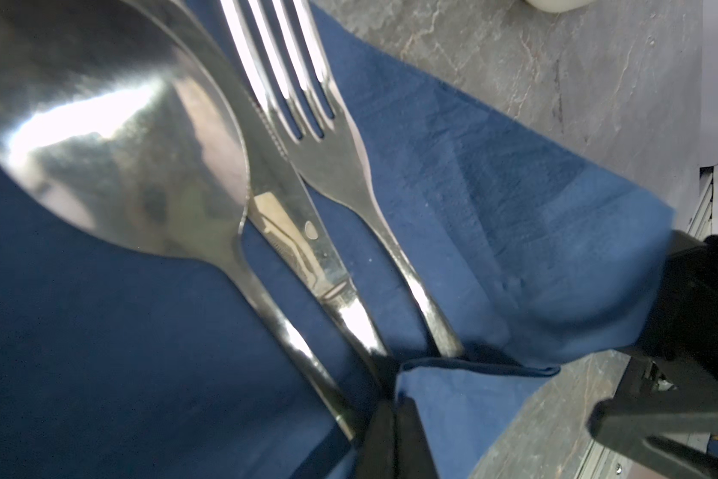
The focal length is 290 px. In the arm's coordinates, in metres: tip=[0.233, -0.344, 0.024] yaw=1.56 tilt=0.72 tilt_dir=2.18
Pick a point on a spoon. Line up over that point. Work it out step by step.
Spoon: at (106, 133)
Going straight down, the gripper lands at: (373, 407)
Offset right in the image ≈ -0.063 m
Offset up in the image ≈ 0.075 m
Image right, in the arm's axes = (cos(yaw), sin(yaw)) = (cos(1.56), sin(1.56)) = (0.011, 1.000)
Image up, in the arm's axes = (-sin(yaw), cos(yaw)) = (-1.000, 0.011)
Move = offset right × image right + offset up × image up = -0.063 × (0.011, 1.000) + 0.075 × (-1.000, 0.011) = (-0.076, -0.062) m
Goal = tip + move = (0.233, -0.344) + (-0.076, -0.062) = (0.157, -0.406) m
Distance to move = √((-0.076)² + (-0.062)²) = 0.098 m
Lined up to begin with (within 0.02 m)? 0.098 ≥ 0.02, so no
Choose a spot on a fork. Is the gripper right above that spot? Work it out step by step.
Fork: at (329, 147)
Going straight down, the gripper lands at: (373, 407)
Offset right in the image ≈ -0.017 m
Offset up in the image ≈ 0.080 m
Image right, in the arm's axes = (cos(yaw), sin(yaw)) = (cos(1.56), sin(1.56)) = (0.011, 1.000)
Image up, in the arm's axes = (-sin(yaw), cos(yaw)) = (-1.000, 0.011)
Move = offset right × image right + offset up × image up = -0.017 × (0.011, 1.000) + 0.080 × (-1.000, 0.011) = (-0.080, -0.016) m
Goal = tip + move = (0.233, -0.344) + (-0.080, -0.016) = (0.153, -0.360) m
Distance to move = √((-0.080)² + (-0.016)²) = 0.082 m
Lined up (within 0.02 m)? 0.082 ≥ 0.02, so no
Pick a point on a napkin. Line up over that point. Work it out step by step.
Napkin: at (485, 200)
Going straight down, the gripper lands at: (373, 407)
Offset right in the image ≈ 0.044 m
Offset up in the image ≈ 0.068 m
Image right, in the arm's axes = (cos(yaw), sin(yaw)) = (cos(1.56), sin(1.56)) = (0.011, 1.000)
Image up, in the arm's axes = (-sin(yaw), cos(yaw)) = (-1.000, 0.011)
Move = offset right × image right + offset up × image up = 0.044 × (0.011, 1.000) + 0.068 × (-1.000, 0.011) = (-0.068, 0.045) m
Goal = tip + move = (0.233, -0.344) + (-0.068, 0.045) = (0.165, -0.299) m
Distance to move = √((-0.068)² + 0.045²) = 0.082 m
Lined up to begin with (within 0.02 m)? 0.082 ≥ 0.02, so no
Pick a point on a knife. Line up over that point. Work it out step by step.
Knife: at (293, 223)
Going straight down, the gripper lands at: (373, 407)
Offset right in the image ≈ -0.028 m
Offset up in the image ≈ 0.060 m
Image right, in the arm's axes = (cos(yaw), sin(yaw)) = (cos(1.56), sin(1.56)) = (0.011, 1.000)
Image up, in the arm's axes = (-sin(yaw), cos(yaw)) = (-1.000, 0.011)
Move = offset right × image right + offset up × image up = -0.028 × (0.011, 1.000) + 0.060 × (-1.000, 0.011) = (-0.060, -0.027) m
Goal = tip + move = (0.233, -0.344) + (-0.060, -0.027) = (0.173, -0.371) m
Distance to move = √((-0.060)² + (-0.027)²) = 0.066 m
Lined up to begin with (within 0.02 m)? 0.066 ≥ 0.02, so no
